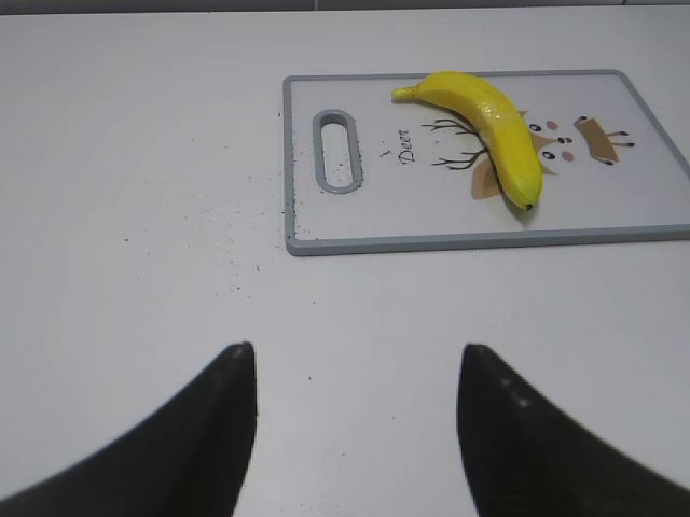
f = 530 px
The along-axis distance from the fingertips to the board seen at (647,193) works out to 13.2 in.
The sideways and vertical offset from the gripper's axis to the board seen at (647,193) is 9.8 in right and 1.8 in down.
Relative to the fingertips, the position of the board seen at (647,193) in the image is higher.
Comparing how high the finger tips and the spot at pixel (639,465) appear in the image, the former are higher.
